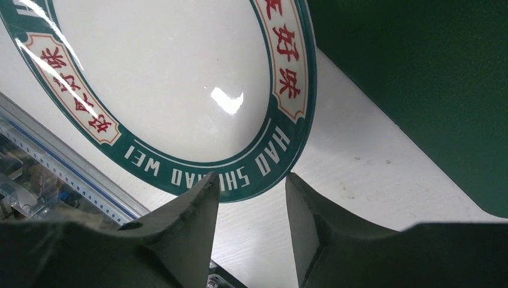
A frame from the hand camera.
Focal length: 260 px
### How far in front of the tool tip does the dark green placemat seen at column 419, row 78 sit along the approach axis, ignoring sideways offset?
About 1.7cm, forward only.

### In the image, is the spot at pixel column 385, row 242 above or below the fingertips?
The spot at pixel column 385, row 242 appears below the fingertips in the image.

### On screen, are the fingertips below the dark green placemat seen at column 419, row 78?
Yes.

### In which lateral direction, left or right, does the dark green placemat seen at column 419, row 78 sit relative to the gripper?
Right, as far as I can tell.

